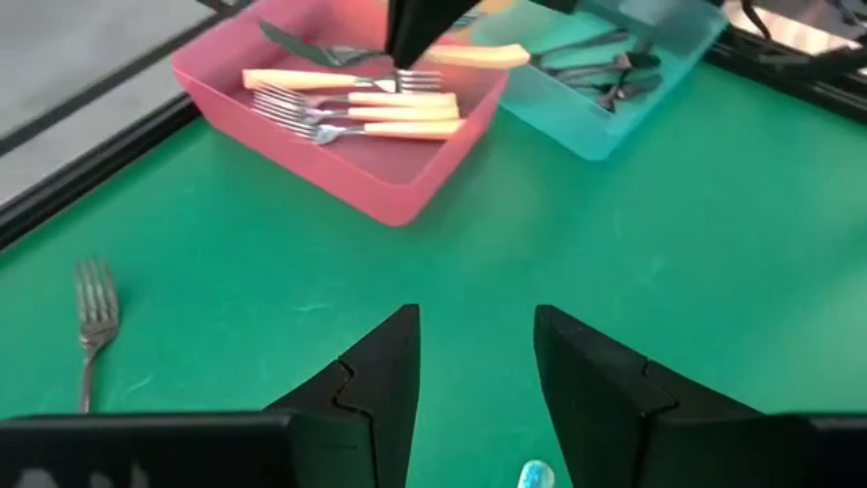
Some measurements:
> Suppose the handle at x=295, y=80 and a cup placed at the exact middle of the image trade positions. Which way does the handle travel, left or right?
Right.
> Dragging the handle to the left in the image: toward the centre or away from the centre?
Away from the centre.
